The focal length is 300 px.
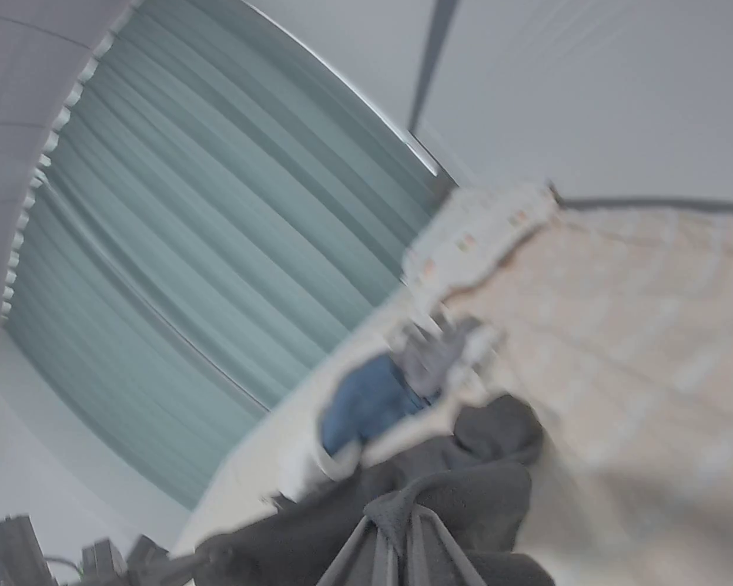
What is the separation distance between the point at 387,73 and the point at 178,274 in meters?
1.552

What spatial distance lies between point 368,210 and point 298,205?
36.9 centimetres

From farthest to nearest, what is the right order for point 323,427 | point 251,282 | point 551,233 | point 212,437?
point 212,437, point 251,282, point 551,233, point 323,427

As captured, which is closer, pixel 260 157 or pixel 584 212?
pixel 584 212

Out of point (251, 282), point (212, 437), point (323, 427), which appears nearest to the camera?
point (323, 427)

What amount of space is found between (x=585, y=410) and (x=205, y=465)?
2686mm

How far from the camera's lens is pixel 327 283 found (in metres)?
1.698

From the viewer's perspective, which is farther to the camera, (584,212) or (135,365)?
(135,365)

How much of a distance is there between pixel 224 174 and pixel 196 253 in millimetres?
476

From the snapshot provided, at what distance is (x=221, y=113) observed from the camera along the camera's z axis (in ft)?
4.954

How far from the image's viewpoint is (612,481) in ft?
0.517

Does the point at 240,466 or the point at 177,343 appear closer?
the point at 240,466

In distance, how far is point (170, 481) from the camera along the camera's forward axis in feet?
6.989

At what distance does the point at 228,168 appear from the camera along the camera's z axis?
1578 mm

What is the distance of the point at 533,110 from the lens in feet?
1.453

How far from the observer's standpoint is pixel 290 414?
1169mm

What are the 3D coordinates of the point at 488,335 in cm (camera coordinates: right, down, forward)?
(18.3, 6.0, 43.0)

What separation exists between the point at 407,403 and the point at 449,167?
97.0 cm

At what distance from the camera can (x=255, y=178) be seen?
158.7cm

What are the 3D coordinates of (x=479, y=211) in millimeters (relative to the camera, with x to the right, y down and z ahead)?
(273, -206, 720)

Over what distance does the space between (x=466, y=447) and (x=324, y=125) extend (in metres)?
1.660

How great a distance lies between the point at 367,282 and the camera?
1.686m

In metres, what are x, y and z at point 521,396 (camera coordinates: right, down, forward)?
(0.182, 0.116, 0.315)
